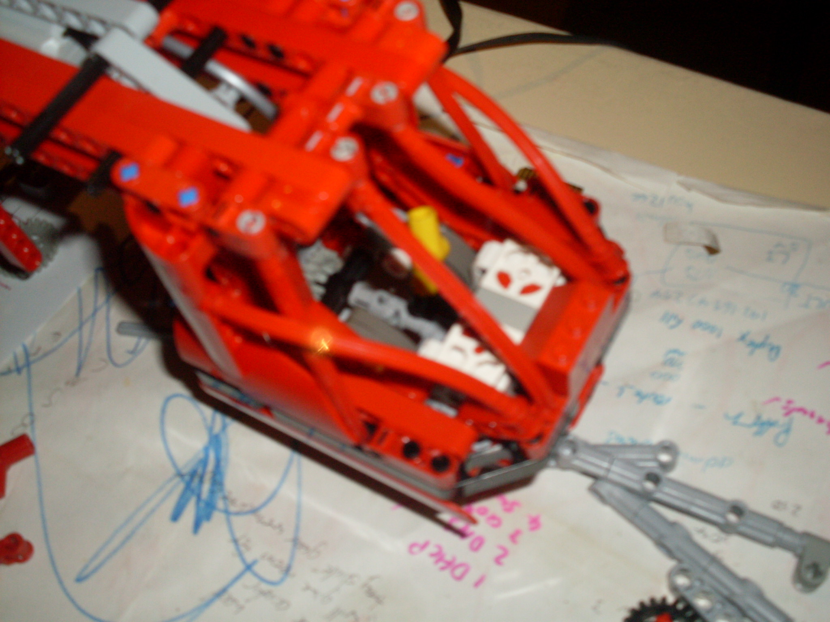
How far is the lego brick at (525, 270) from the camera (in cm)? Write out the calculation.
Edge pixels: (483, 244), (562, 283)
Actual size ≈ 2.3 cm
Size in pixels = √((562 − 483)² + (283 − 244)²) = 88 px
Focal length ≈ 1180 px
Depth = focal length × actual size ÷ size in pixels = 1180 × 2.3 ÷ 88 = 30.8 cm
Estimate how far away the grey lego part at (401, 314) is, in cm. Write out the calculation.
Edge pixels: (350, 290), (445, 334)
Actual size ≈ 2.7 cm
Size in pixels = √((445 − 350)² + (334 − 290)²) = 105 px
Depth = focal length × actual size ÷ size in pixels = 1180 × 2.7 ÷ 105 = 30.3 cm
